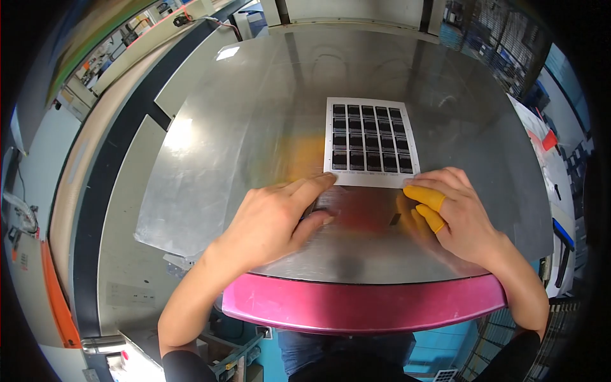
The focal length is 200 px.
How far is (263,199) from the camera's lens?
0.685 ft

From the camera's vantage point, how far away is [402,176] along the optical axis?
0.258 metres

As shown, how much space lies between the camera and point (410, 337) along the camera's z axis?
38.2 centimetres

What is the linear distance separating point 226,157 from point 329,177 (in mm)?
190

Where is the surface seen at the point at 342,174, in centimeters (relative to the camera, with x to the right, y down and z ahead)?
(6.0, -3.5, 27.3)

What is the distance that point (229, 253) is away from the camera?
0.660ft

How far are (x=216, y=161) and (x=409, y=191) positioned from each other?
0.311m

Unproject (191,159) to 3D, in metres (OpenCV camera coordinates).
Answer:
(-0.214, -0.078, 0.333)

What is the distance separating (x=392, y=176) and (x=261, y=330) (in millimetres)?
1111

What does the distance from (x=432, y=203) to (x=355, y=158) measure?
0.433ft

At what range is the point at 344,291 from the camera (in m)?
0.220

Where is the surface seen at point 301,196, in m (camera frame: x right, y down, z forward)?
(0.001, -0.003, 0.203)

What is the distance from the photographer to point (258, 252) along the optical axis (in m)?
0.201

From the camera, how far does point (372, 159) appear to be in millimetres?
274

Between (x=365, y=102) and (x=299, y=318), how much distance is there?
36.3cm

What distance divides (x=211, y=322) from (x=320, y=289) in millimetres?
1210

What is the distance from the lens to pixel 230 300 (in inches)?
9.20

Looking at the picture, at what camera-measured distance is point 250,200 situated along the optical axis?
220mm
